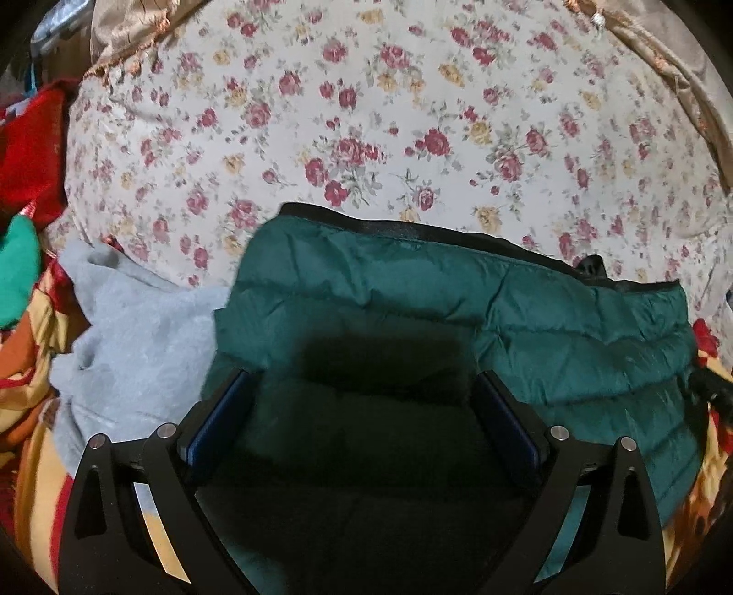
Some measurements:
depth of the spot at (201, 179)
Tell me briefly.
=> Roughly 25 centimeters from the viewpoint.
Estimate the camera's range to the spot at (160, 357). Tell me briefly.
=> 18 centimeters or so.
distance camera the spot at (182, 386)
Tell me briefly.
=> Estimated at 17 centimeters.
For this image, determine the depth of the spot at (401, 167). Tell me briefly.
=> Roughly 23 centimeters.
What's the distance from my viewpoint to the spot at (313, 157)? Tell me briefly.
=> Approximately 24 centimeters.
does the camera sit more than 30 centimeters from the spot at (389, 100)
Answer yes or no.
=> no
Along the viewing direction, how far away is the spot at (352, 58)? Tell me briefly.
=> About 20 centimeters.
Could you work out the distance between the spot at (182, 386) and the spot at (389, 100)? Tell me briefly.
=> Straight line: 30 centimeters.
